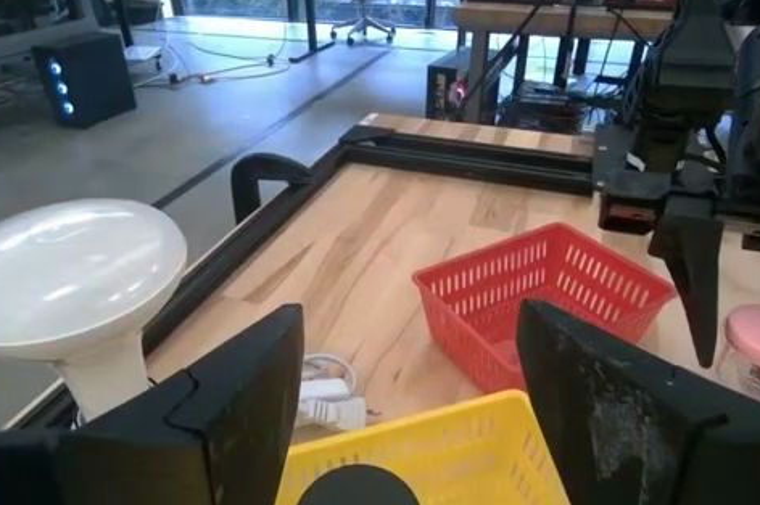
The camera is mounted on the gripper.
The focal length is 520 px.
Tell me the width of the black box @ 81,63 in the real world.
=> approximately 0.50 m
